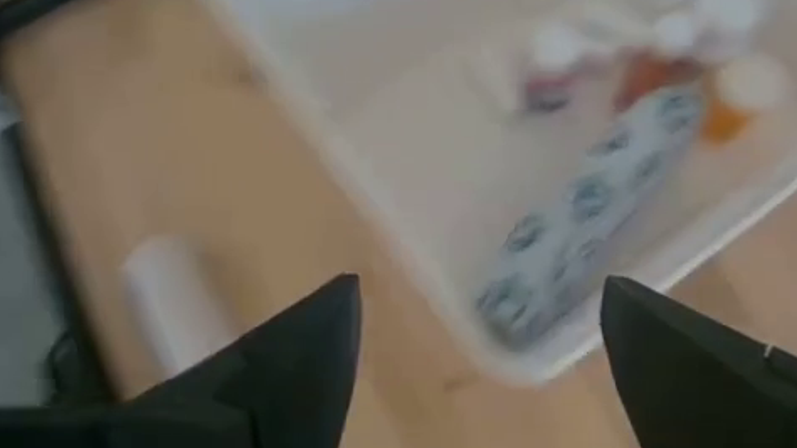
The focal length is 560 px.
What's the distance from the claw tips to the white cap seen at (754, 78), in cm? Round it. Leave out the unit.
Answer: 41
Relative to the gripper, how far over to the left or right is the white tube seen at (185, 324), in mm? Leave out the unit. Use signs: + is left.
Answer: 190
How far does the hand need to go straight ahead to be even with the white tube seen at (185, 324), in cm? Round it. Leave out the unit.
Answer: 26
